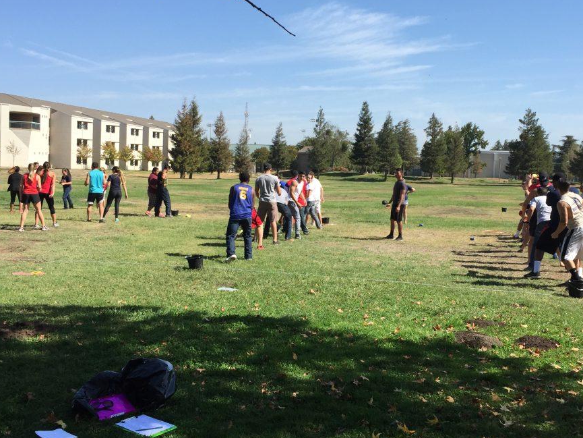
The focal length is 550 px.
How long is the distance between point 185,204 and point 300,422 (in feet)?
82.7

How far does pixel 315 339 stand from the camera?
6.50 m

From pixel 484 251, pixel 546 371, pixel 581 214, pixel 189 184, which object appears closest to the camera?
pixel 546 371

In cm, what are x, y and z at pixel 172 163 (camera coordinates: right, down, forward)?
(-1475, -687, 6826)

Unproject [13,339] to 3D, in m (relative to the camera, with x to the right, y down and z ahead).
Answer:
(-3.09, 1.34, 6.26)

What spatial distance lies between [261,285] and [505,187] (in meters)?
61.7

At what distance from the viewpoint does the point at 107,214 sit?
21.5m

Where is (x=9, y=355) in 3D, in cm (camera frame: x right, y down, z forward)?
(-290, 140, 579)

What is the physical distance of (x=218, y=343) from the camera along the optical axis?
6.30 m

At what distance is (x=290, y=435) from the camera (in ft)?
13.9

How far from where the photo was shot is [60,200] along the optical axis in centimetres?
2690

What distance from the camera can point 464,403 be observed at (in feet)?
15.8

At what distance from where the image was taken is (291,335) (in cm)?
663

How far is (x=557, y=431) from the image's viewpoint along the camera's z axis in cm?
433

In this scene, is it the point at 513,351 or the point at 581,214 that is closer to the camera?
the point at 513,351

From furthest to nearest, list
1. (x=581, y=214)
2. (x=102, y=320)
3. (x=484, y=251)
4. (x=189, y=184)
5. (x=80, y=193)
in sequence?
(x=189, y=184) → (x=80, y=193) → (x=484, y=251) → (x=581, y=214) → (x=102, y=320)

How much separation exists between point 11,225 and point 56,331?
40.7 ft

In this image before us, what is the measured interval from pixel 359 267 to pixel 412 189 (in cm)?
651

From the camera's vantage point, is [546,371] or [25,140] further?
[25,140]

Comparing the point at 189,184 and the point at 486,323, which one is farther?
the point at 189,184

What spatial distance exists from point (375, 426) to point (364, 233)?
1421 cm

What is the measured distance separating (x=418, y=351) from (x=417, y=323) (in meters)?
1.17

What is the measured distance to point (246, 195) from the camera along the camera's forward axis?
11.8m
